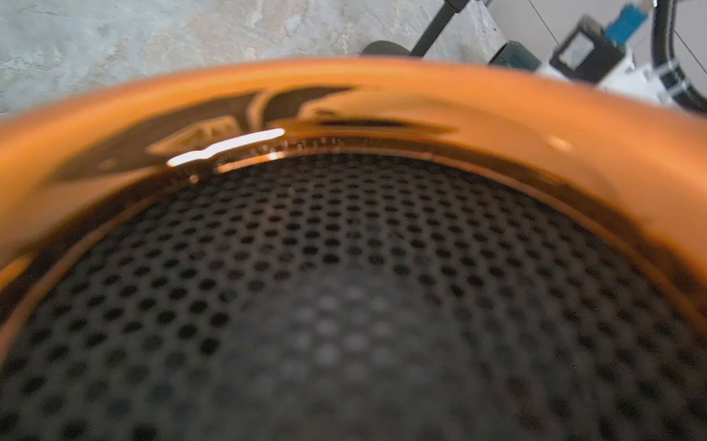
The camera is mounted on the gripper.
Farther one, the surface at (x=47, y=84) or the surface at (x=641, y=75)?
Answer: surface at (x=47, y=84)
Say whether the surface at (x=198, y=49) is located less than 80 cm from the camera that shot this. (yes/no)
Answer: yes
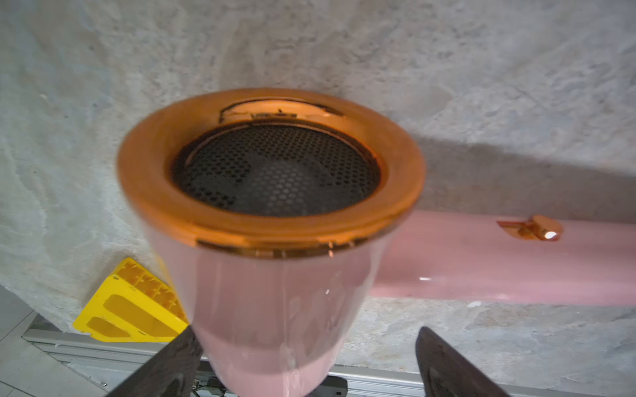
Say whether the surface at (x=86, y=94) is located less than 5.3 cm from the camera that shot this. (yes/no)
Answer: no
